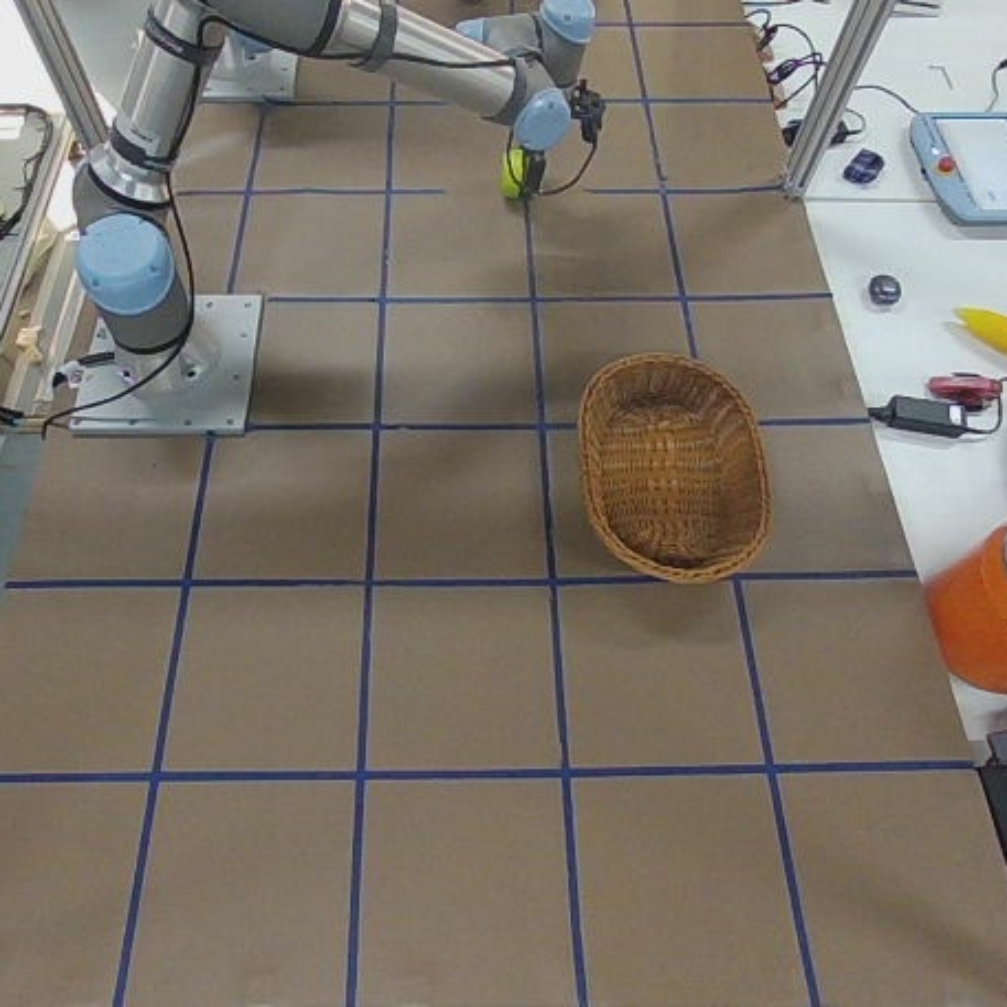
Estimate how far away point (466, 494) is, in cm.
112.5
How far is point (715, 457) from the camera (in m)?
1.13
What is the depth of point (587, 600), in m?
1.05
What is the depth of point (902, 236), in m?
1.46
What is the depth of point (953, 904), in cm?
87.3
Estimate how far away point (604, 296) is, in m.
1.30
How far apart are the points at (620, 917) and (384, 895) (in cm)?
25.5
